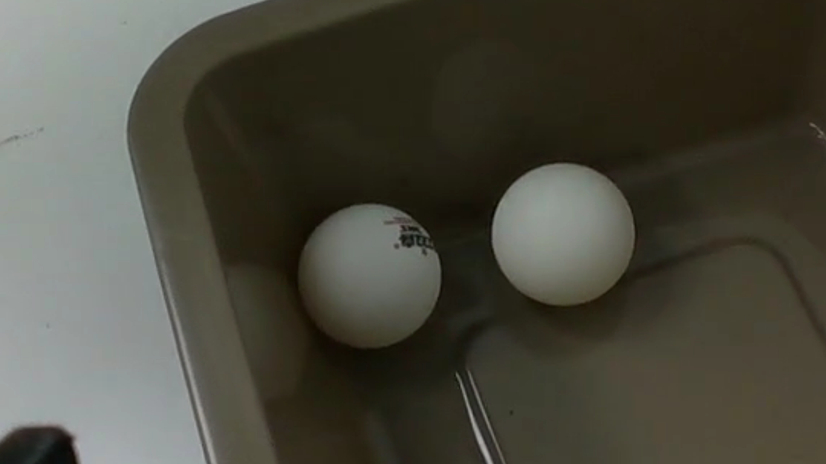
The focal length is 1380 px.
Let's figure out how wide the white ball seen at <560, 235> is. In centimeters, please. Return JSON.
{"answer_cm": 4}
